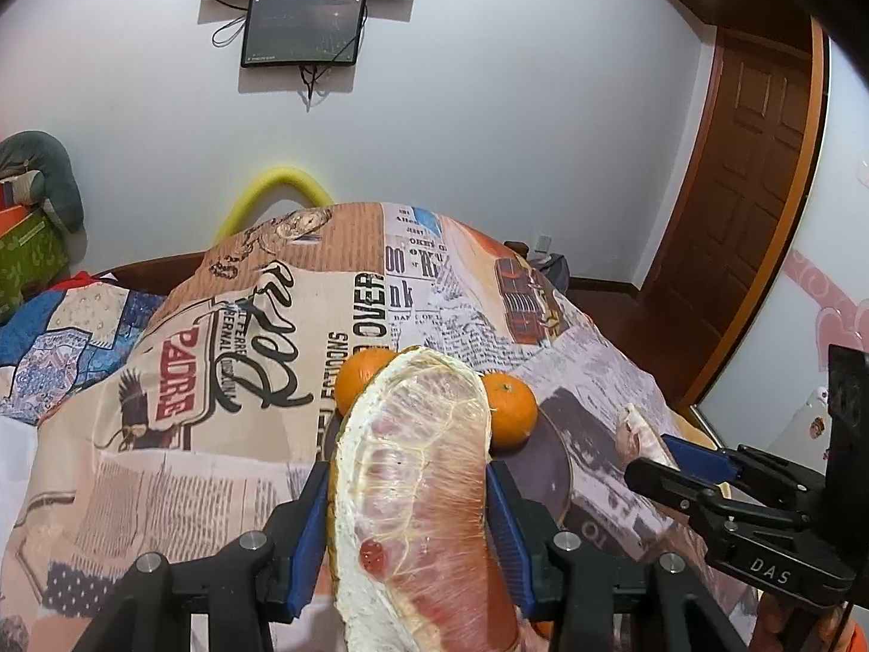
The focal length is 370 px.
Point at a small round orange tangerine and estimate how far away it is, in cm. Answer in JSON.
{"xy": [512, 400], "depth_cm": 28.1}
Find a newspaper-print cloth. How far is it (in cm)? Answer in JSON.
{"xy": [230, 373], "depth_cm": 32.1}
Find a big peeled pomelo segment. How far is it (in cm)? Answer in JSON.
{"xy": [422, 600], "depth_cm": 8.7}
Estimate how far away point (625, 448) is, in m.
0.172
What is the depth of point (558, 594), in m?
0.063
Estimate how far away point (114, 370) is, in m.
0.537
